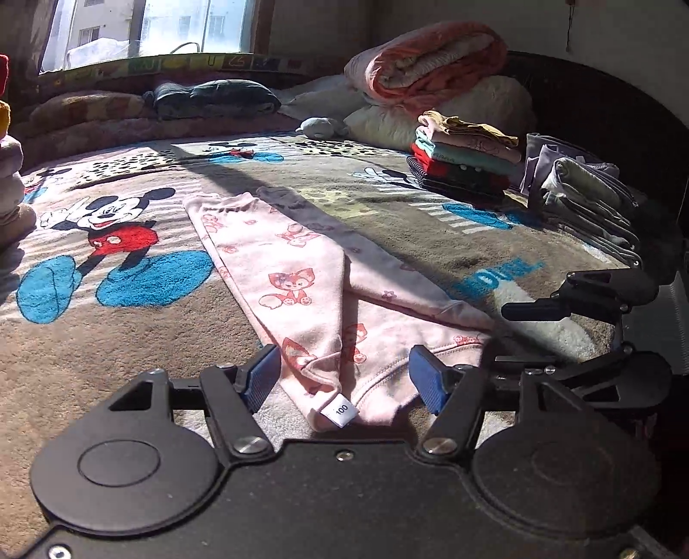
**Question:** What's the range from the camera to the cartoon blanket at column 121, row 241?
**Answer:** 11.4 inches.

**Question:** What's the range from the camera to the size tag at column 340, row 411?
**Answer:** 5.9 inches.

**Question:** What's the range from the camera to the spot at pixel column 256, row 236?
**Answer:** 12.5 inches.

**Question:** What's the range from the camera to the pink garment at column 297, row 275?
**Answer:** 9.9 inches.

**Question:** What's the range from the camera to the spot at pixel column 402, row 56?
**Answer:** 36.1 inches.

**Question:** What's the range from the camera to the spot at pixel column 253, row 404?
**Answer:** 3.7 inches.

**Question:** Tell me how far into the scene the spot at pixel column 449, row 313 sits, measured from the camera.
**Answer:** 9.7 inches.

